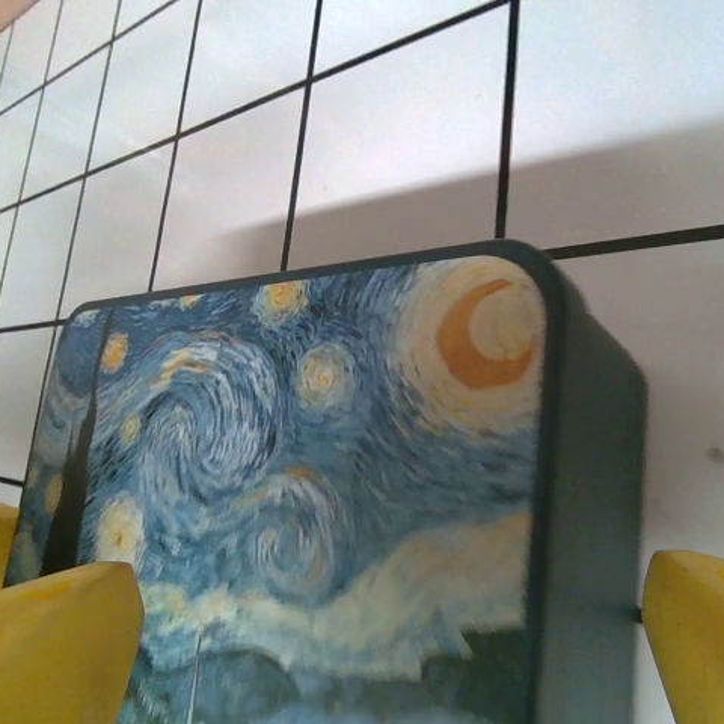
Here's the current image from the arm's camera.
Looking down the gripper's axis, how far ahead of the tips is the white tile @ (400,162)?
17.0 centimeters.
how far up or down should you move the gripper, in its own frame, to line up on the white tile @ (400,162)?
Up: 4.1 centimeters.
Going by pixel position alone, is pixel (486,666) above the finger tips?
No.
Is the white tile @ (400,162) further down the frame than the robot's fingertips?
No.
